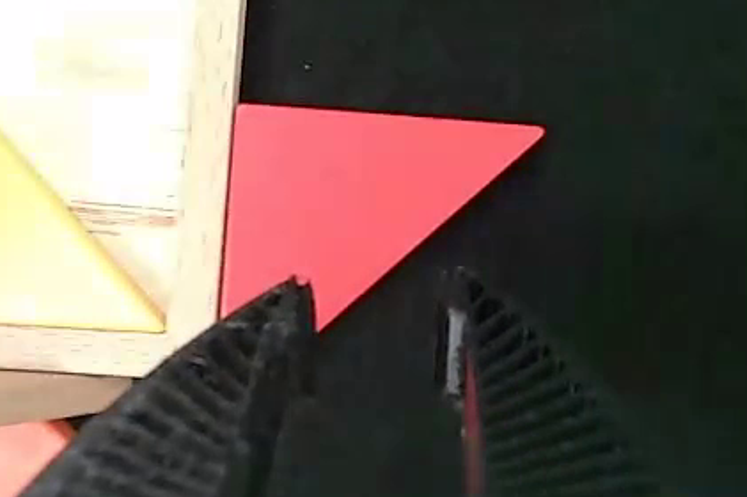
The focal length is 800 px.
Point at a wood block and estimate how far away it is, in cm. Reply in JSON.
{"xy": [2, 396], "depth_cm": 15.8}
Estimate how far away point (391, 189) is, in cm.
17.7
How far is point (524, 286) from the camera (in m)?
0.187
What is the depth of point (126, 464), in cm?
9.3
